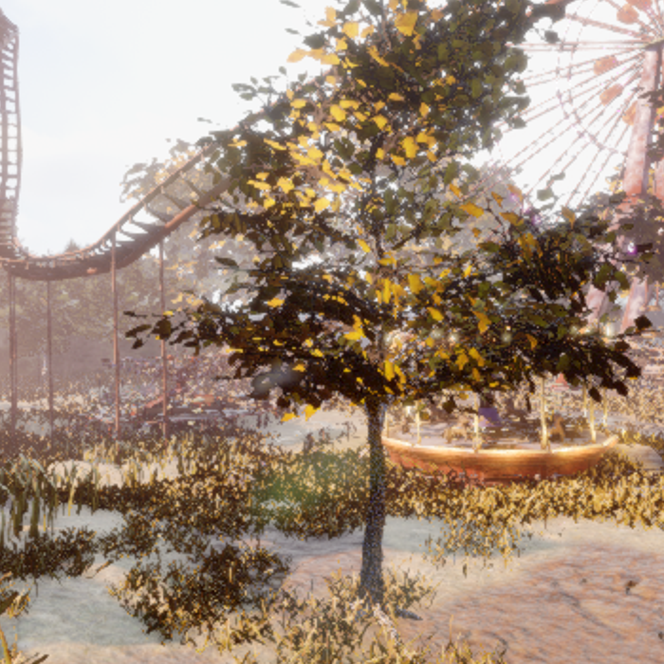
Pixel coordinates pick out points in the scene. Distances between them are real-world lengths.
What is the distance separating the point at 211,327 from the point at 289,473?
1608cm

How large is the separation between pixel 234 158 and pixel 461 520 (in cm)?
853

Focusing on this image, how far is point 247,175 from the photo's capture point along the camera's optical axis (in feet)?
26.6

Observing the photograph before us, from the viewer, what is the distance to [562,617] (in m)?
8.30

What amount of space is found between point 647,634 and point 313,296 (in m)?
5.97

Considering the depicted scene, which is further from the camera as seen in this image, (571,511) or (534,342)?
(571,511)

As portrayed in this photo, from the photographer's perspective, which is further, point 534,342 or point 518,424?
point 518,424

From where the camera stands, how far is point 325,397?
6.68m

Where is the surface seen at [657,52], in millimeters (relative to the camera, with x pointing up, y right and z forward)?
(21941, 24844, 51171)

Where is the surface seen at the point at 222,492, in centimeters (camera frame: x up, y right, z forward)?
(-445, -314, 1672)

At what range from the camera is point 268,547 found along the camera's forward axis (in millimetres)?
10629

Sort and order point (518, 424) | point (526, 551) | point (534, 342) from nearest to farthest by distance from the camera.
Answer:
point (534, 342), point (526, 551), point (518, 424)

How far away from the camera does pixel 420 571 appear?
9.74m

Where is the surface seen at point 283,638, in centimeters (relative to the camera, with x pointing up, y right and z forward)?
(-348, -60, 696)

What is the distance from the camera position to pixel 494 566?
10.0 meters

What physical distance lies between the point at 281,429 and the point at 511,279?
2847cm

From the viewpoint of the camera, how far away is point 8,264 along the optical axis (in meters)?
29.5

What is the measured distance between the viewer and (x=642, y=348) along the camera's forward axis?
5294cm

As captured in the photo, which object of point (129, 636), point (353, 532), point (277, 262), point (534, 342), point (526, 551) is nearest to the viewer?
point (534, 342)

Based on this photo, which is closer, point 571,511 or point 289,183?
point 289,183

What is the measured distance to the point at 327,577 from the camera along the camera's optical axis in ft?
30.7

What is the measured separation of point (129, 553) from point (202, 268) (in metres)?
58.8

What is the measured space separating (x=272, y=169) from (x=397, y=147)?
5.85ft
